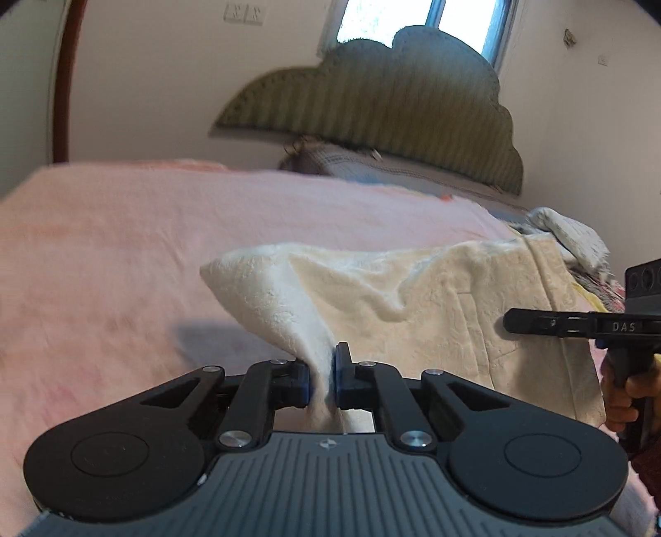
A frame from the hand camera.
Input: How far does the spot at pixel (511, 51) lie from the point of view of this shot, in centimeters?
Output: Its depth is about 133.8 cm.
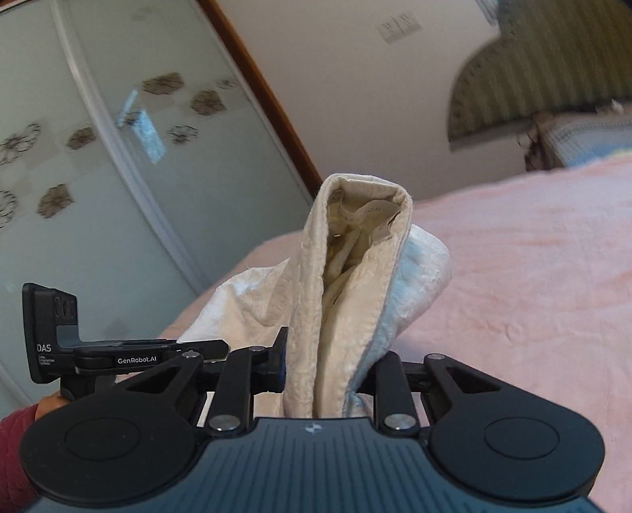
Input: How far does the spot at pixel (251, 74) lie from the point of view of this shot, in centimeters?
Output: Its depth is about 142.5 cm.
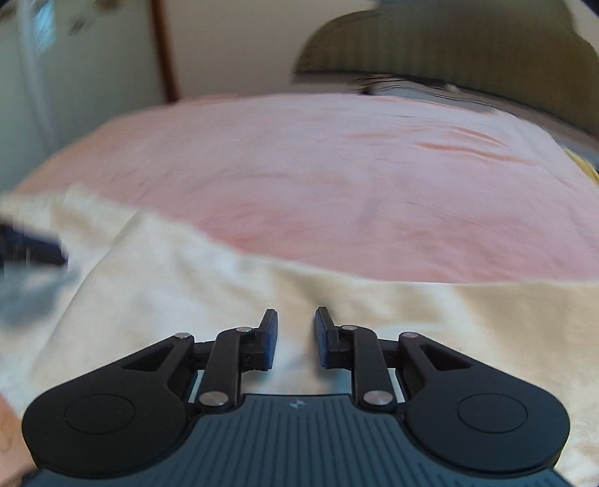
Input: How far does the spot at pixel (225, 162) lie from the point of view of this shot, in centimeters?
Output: Its depth is about 34.7 cm.
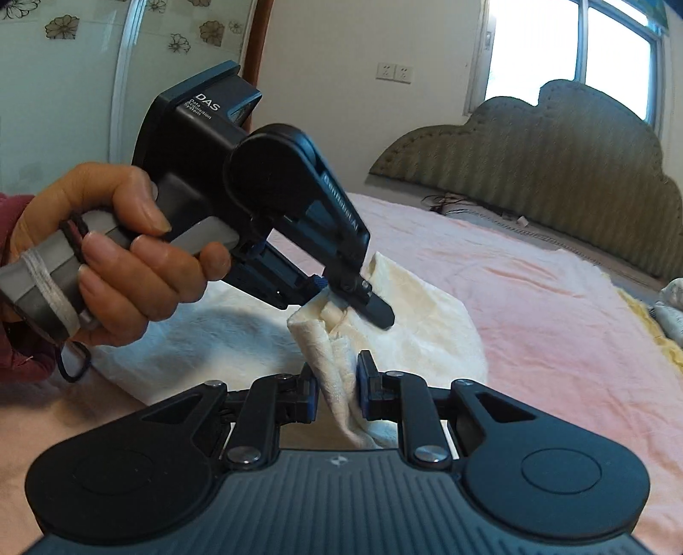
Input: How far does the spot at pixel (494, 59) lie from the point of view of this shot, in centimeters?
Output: Its depth is about 117.2 cm.
